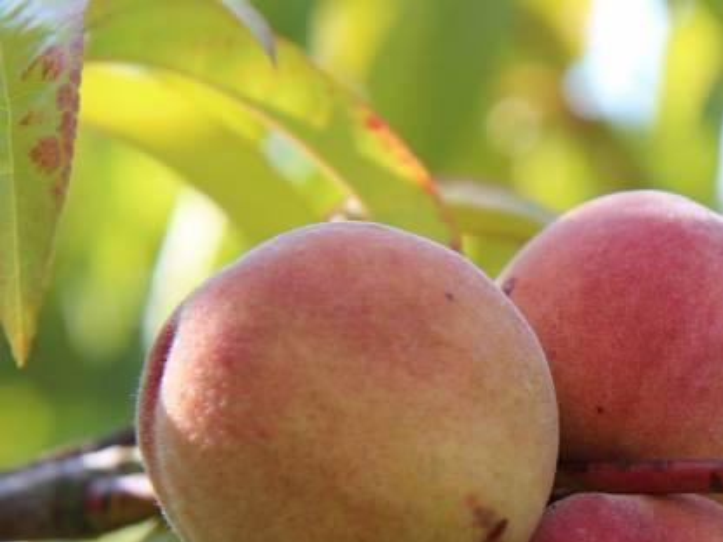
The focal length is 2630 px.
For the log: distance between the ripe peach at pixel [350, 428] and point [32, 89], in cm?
That's roughly 7.9 cm.
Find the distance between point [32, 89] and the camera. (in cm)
The depth is 42.0 cm.
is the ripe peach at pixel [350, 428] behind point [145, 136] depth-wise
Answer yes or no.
no
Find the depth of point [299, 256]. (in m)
0.411 m or so.
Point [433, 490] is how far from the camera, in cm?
That's 40.2 cm.
